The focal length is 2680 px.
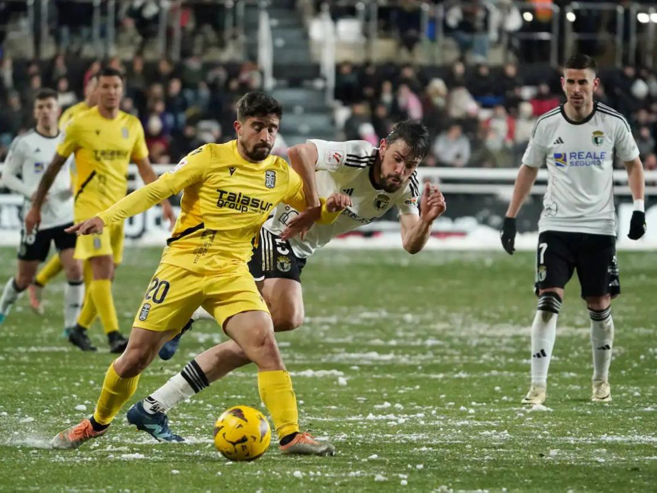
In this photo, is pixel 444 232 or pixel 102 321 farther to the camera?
pixel 444 232

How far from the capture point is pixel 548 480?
12.1 m

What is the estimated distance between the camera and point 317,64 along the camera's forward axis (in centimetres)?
5578

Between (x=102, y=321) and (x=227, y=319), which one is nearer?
(x=227, y=319)

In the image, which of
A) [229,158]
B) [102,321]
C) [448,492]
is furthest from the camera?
[102,321]

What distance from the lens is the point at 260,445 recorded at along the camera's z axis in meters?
12.8

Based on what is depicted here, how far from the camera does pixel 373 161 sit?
15273 millimetres

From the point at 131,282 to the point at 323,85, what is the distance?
2202 centimetres

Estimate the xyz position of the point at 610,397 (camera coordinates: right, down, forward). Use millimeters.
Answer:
(1899, 1012, 18016)

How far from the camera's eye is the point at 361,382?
1941 cm

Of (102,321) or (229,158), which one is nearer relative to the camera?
(229,158)

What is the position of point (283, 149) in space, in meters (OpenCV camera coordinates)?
(-0.80, -1.69, 46.97)

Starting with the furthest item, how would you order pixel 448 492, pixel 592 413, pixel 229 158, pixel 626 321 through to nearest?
pixel 626 321
pixel 592 413
pixel 229 158
pixel 448 492

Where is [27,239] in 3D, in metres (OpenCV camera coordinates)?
(-2.71, -0.07, 24.19)

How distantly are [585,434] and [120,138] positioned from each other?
8.62 m

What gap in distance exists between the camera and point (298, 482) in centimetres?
1185

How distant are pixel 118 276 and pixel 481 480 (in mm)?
23562

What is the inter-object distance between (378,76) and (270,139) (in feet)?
132

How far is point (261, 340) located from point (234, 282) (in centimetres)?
40

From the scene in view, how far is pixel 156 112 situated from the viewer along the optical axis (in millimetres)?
49625

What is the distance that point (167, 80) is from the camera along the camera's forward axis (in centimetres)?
5112

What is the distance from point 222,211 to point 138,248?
3019 centimetres

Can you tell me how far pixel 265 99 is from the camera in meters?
13.3
